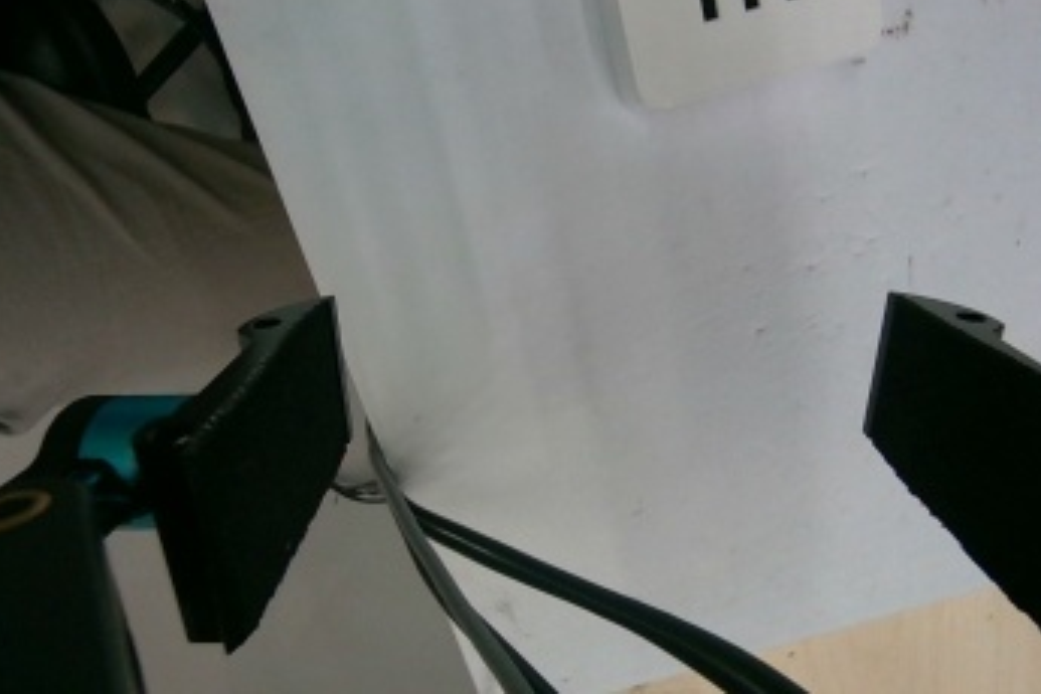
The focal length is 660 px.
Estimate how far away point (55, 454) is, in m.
0.072
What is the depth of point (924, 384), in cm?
9.3
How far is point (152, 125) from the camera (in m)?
0.391
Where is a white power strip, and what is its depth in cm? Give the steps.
Location: (713, 28)
Endpoints: (611, 39), (876, 39)
Apparent size = 876 - 611 = 265 px
Actual size: about 8.9 cm
Depth = focal length * actual size / apparent size = 660 * 8.9 / 265 = 22.2 cm
